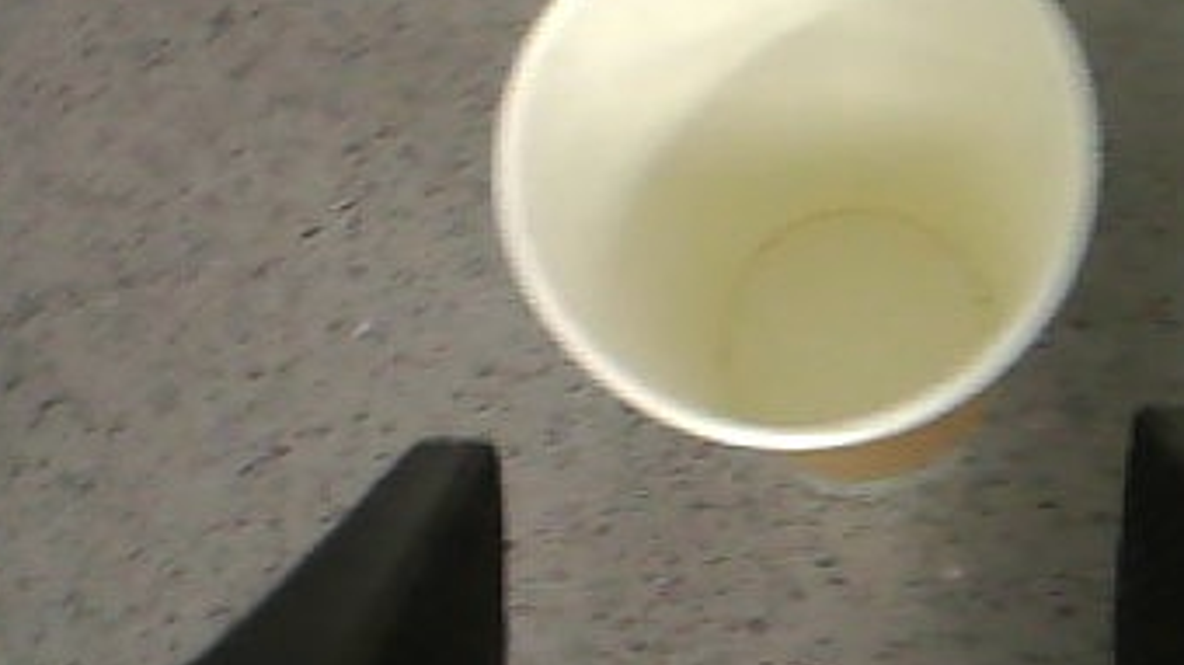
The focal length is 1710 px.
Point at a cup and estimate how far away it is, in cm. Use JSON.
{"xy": [799, 123], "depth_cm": 32.5}
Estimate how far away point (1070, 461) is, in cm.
36.2
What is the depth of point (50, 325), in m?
0.398
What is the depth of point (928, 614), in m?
0.352
